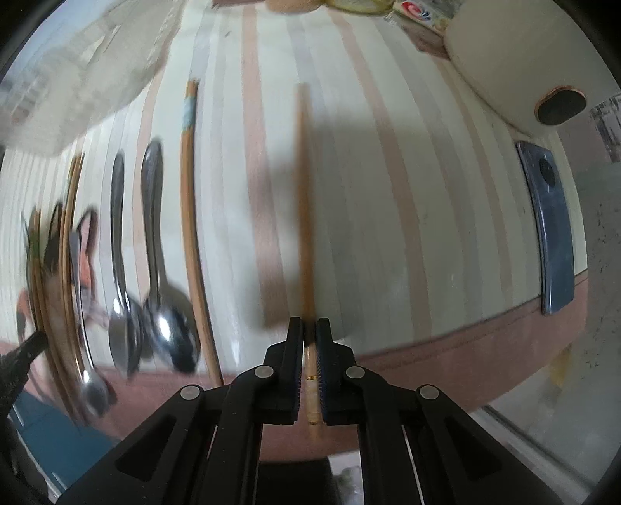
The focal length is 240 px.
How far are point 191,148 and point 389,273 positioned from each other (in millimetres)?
151

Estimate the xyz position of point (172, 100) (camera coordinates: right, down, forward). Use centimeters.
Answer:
(-10.9, -12.9, 13.2)

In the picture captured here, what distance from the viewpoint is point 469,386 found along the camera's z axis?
136 millimetres

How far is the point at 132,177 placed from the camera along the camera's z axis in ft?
0.436

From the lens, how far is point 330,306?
134 mm

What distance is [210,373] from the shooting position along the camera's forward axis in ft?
0.429

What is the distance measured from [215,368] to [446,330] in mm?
152

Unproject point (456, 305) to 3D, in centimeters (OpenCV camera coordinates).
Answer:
(9.9, 2.8, 13.8)

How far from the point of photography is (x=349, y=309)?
0.135 m

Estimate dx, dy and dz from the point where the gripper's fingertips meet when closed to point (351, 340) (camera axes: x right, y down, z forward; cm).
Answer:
(2.3, 0.9, 0.5)

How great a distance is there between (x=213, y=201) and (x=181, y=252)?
1.46 inches

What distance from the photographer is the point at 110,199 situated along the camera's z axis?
0.132 meters

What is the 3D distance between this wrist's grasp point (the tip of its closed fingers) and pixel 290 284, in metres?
0.028

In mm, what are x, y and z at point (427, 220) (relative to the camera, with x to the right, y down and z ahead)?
(74, -28, 136)

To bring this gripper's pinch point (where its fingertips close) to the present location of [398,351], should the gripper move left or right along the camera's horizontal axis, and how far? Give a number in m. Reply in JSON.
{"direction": "right", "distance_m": 0.055}

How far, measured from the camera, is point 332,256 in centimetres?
13.4

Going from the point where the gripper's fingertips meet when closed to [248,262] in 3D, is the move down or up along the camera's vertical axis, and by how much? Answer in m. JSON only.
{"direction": "up", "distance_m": 0.037}

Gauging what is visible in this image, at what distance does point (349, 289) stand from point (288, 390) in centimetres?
7.5

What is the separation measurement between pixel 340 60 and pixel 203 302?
0.653 ft

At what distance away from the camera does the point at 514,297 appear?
137mm

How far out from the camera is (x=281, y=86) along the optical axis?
13.3cm

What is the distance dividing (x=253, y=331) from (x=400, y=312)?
89 mm
